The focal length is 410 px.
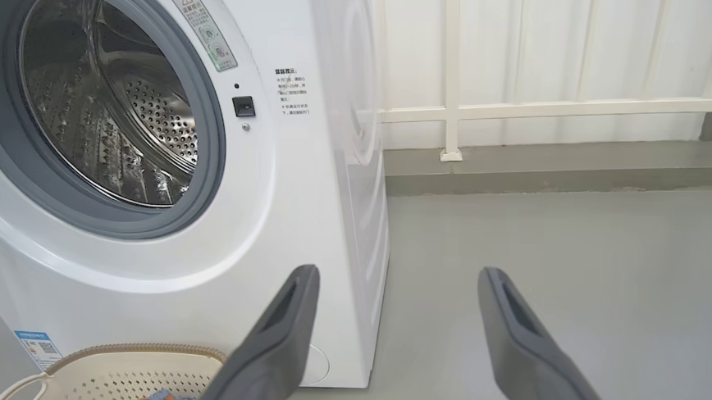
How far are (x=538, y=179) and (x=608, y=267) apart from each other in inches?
14.64

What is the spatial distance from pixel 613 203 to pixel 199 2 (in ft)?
3.508

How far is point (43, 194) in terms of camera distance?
535mm

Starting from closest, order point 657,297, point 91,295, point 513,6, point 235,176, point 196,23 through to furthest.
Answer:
point 196,23 < point 235,176 < point 91,295 < point 657,297 < point 513,6

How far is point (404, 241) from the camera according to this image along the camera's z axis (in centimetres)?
98.9

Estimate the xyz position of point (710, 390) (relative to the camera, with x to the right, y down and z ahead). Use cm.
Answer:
(50.7, 27.4, 53.1)

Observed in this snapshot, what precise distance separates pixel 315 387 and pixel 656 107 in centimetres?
113.6

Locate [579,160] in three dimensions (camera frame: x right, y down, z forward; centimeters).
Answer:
(65.3, -11.8, 115.1)

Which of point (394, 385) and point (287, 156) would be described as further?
point (394, 385)

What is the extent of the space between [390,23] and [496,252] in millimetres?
694

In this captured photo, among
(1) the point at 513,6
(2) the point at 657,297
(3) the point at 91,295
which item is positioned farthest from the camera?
(1) the point at 513,6

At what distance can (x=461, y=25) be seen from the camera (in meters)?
1.138

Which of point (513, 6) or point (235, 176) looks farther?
point (513, 6)

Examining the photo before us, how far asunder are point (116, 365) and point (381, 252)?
1.487ft

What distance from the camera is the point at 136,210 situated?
0.569m

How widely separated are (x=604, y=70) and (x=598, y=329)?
79.3 cm

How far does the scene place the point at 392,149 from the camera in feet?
4.294

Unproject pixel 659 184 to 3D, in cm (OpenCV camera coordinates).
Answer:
(83.5, -4.3, 106.2)

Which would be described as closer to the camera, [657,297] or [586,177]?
[657,297]

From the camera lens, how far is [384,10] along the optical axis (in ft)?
3.653

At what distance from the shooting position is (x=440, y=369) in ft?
2.097

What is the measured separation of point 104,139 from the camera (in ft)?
2.132

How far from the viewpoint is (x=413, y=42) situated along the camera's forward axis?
1157mm
